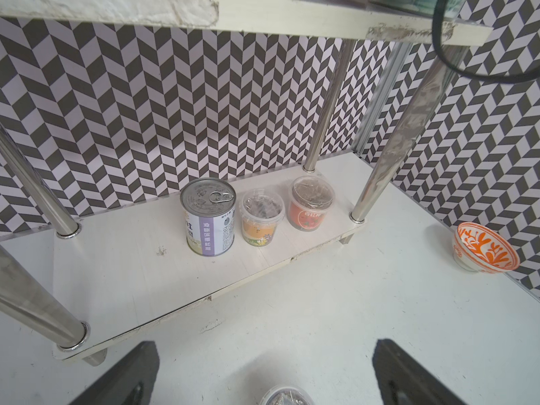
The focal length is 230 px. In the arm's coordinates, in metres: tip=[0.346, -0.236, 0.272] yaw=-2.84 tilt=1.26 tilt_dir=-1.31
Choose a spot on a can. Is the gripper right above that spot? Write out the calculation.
Can: at (207, 197)
Spot straight below the gripper: below the image
Error right in the image ~ -0.052 m
Error up in the image ~ 0.205 m
Image right, in the arm's axes = (cos(yaw), sin(yaw)) = (cos(-2.84), sin(-2.84)) = (-0.955, -0.297)
Image up, in the arm's axes = (-sin(yaw), cos(yaw)) = (0.297, -0.955)
Move = error right * image right + error up * image up = -0.052 * (-0.955, -0.297) + 0.205 * (0.297, -0.955) = (0.111, -0.180) m
Goal = tip + move = (0.346, -0.236) + (0.111, -0.180) = (0.457, -0.416) m
Distance to move = sqrt(0.111**2 + (-0.180)**2) = 0.211 m
Lined up (within 0.02 m)? 0.211 >= 0.02, so no
